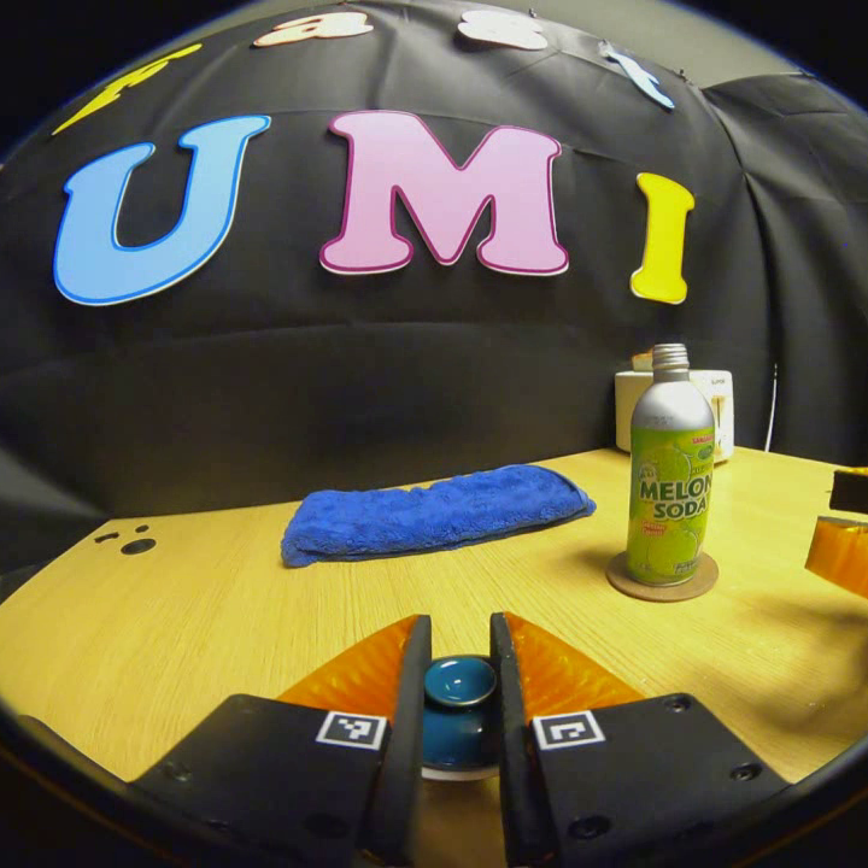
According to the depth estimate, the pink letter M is 38.2cm from the camera.
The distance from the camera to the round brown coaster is 23.9cm.
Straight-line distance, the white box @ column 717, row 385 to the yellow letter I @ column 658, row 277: 27.1cm.
